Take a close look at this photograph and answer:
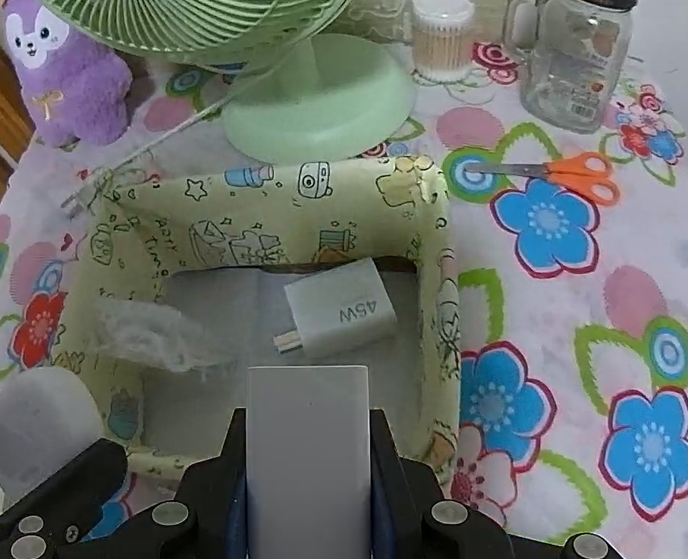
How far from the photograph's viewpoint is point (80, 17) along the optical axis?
213mm

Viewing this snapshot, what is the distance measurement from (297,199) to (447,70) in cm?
23.9

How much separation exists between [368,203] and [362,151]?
13.6 centimetres

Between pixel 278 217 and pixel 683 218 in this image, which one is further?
pixel 683 218

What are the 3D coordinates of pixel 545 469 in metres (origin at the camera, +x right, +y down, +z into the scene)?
(0.120, 0.109, 0.239)

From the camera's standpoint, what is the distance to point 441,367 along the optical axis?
179 mm

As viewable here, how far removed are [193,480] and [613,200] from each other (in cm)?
35.2

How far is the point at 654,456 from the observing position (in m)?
0.230

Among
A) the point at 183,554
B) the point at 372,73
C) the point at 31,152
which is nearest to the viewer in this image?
the point at 183,554

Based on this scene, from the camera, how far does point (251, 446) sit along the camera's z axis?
0.089 metres

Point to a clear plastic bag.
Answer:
(152, 334)

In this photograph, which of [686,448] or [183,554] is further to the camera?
[686,448]

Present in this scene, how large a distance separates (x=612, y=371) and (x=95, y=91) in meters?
0.485

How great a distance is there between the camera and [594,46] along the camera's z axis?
0.907 feet

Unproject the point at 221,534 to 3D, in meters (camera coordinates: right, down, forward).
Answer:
(-0.021, 0.044, 0.070)

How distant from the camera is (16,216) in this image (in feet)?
1.304

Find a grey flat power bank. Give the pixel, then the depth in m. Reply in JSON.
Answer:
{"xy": [309, 455], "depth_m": 0.089}

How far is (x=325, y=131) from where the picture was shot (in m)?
0.363

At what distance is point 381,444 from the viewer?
0.098 metres
